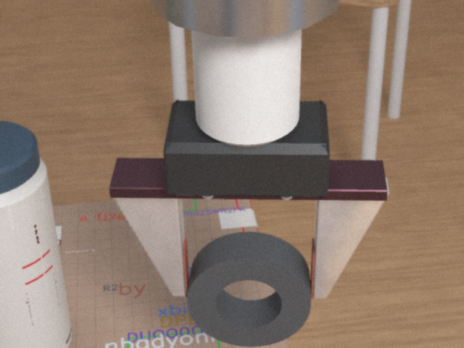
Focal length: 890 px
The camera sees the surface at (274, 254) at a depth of 42.0 cm.
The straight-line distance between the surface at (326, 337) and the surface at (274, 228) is 31.0 cm.
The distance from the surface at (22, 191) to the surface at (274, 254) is 13.8 cm.
